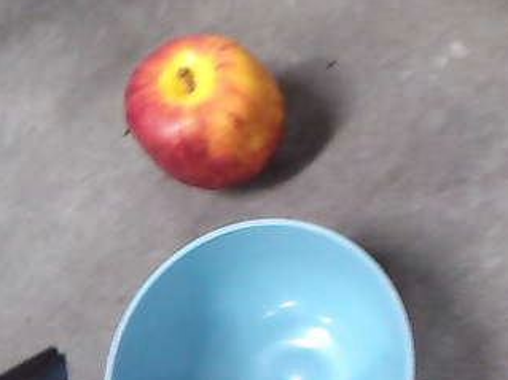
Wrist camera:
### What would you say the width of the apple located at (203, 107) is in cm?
7.7 centimeters.

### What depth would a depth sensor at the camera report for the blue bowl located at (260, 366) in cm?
32.0 centimeters.

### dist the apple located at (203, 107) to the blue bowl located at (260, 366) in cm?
12.0 centimeters.

